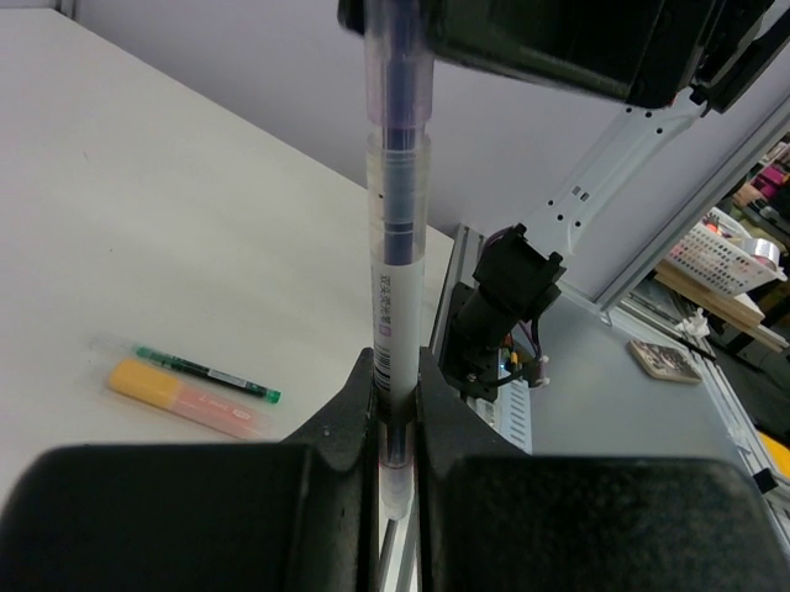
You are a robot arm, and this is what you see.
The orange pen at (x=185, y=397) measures 2 cm across.
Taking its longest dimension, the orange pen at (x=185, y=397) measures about 11 cm.
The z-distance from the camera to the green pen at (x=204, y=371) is 38 cm.
